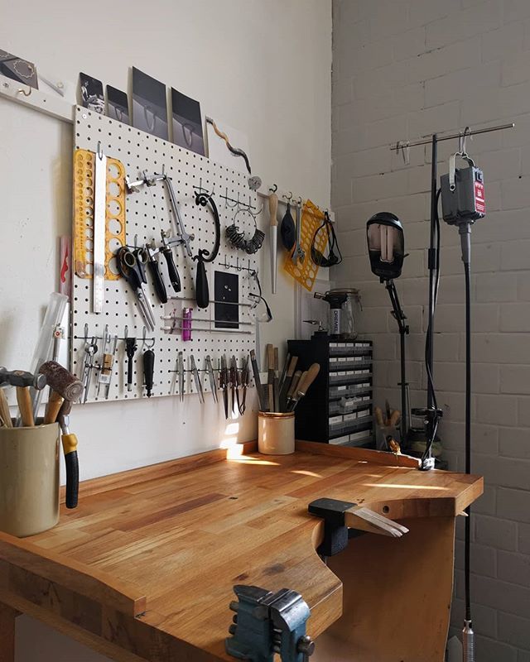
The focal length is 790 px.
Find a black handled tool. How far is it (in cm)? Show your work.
Location: (206, 254)
Edges: (201, 307), (210, 195)
Apparent size = sqrt((210 - 201)**2 + (307 - 195)**2) = 112 px
True size ~ 26.2 cm
Depth = focal length * true size / apparent size = 790 * 26.2 / 112 = 184.8 cm
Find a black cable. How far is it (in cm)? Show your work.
Location: (466, 438)
Edges: (466, 262), (466, 620)
Apparent size = 620 - 262 = 358 px
True size ~ 81.5 cm
Depth = focal length * true size / apparent size = 790 * 81.5 / 358 = 179.8 cm
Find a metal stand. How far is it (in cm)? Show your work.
Location: (432, 281)
Edges: (422, 467), (445, 135)
Apparent size = sqrt((445 - 422)**2 + (467 - 135)**2) = 333 px
True size ~ 78.8 cm
Depth = focal length * true size / apparent size = 790 * 78.8 / 333 = 186.9 cm
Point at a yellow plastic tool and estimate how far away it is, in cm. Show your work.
Location: (88, 214)
Edges: (91, 277), (94, 155)
Apparent size = sqrt((94 - 91)**2 + (277 - 155)**2) = 122 px
True size ~ 25.1 cm
Depth = focal length * true size / apparent size = 790 * 25.1 / 122 = 162.5 cm
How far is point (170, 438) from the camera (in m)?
1.81
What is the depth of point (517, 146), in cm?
209.5
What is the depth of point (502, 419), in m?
2.09
